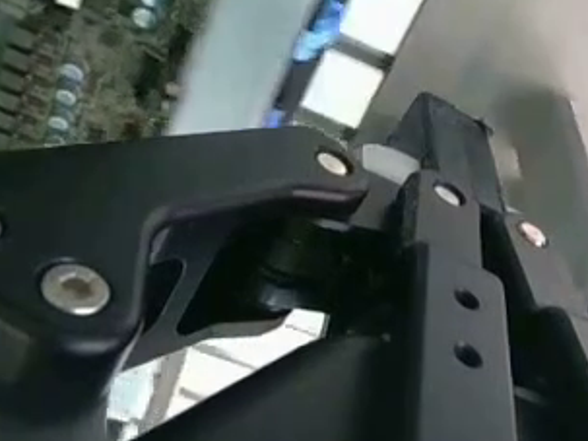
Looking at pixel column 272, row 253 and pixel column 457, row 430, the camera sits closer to pixel column 457, row 430.
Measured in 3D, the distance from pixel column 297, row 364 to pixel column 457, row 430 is 2.0 cm.
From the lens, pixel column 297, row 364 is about 8.5 cm away.
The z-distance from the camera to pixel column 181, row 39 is 30.9 cm.
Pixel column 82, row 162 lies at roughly 9.5 cm from the camera.
